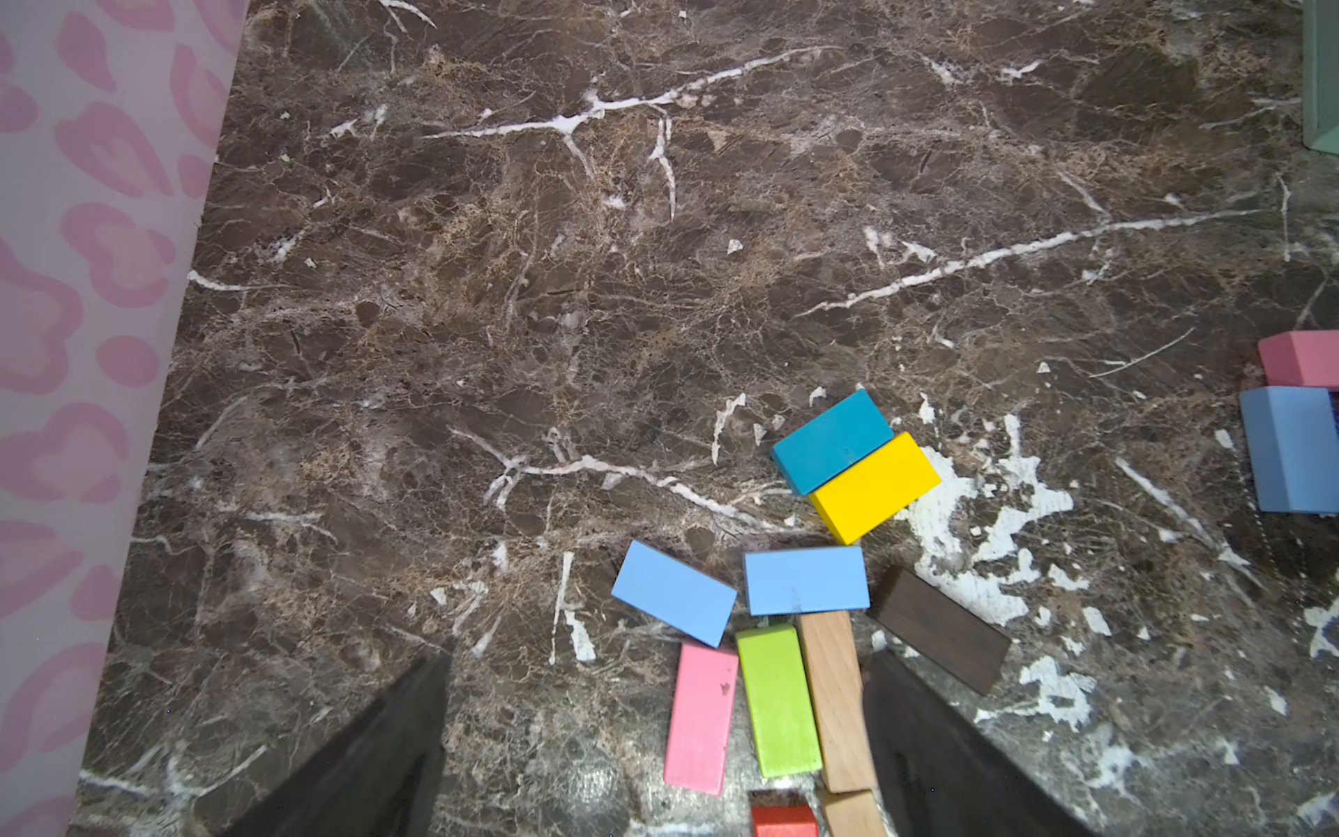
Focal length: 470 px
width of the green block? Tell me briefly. The green block: about 3 cm.
